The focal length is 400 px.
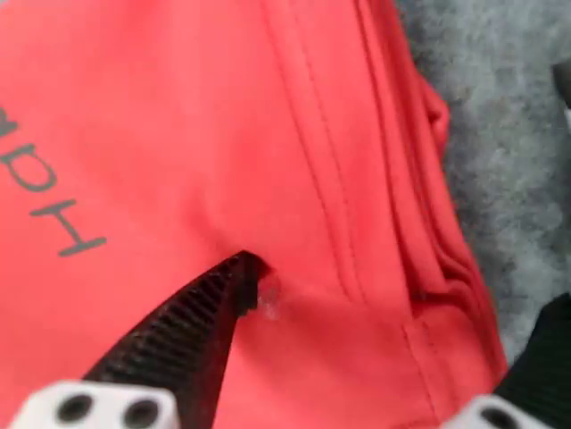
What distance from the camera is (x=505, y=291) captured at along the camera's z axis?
0.12 metres

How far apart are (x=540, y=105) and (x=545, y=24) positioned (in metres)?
0.02

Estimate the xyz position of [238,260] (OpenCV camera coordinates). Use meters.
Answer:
(-0.013, 0.016, 0.125)

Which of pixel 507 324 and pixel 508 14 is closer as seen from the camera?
pixel 508 14

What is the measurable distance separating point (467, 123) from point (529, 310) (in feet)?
0.20

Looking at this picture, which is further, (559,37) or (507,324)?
(507,324)

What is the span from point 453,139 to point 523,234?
0.03 meters

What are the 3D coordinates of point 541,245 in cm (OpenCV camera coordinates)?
(7.3, 1.0, 11.3)

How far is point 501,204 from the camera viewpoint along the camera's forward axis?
0.363 ft

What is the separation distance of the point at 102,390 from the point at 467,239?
0.321 ft

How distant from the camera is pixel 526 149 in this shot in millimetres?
104

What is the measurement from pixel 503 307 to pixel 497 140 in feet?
0.17

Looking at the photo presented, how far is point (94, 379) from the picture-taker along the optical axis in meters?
0.08

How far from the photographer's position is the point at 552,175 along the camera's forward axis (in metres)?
0.10

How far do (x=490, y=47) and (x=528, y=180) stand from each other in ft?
0.12

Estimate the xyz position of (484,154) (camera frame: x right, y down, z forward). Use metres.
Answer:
(0.053, -0.014, 0.106)

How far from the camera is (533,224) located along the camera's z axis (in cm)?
11.1

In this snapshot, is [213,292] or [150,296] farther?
[150,296]

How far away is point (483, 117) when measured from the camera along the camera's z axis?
0.10m

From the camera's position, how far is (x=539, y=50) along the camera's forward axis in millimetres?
94

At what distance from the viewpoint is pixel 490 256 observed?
0.12 m
